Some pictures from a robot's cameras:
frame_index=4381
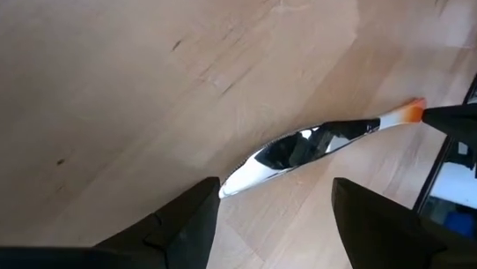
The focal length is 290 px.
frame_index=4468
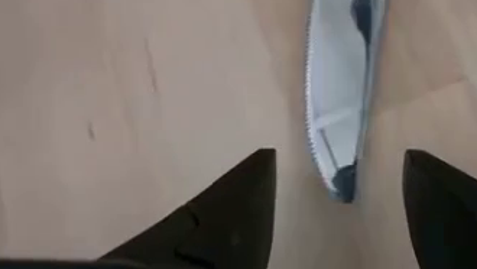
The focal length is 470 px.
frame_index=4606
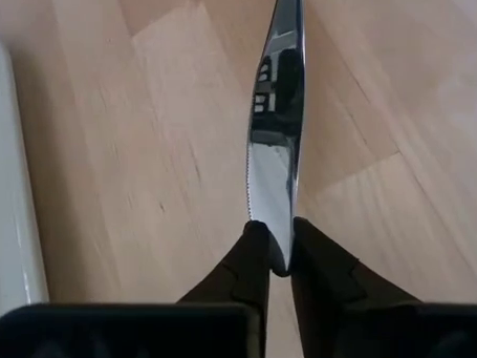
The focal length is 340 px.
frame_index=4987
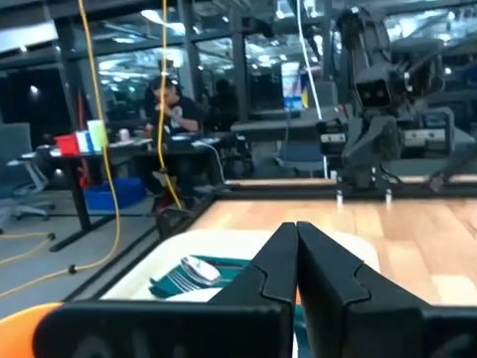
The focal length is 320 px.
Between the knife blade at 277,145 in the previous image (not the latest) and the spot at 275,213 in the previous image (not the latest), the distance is 2.0 centimetres.
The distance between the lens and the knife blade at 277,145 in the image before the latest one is 10.2 centimetres.
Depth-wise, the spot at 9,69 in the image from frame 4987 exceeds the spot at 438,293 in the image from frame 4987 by 362.5 centimetres.
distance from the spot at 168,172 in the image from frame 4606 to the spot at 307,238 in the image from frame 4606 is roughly 9.8 centimetres
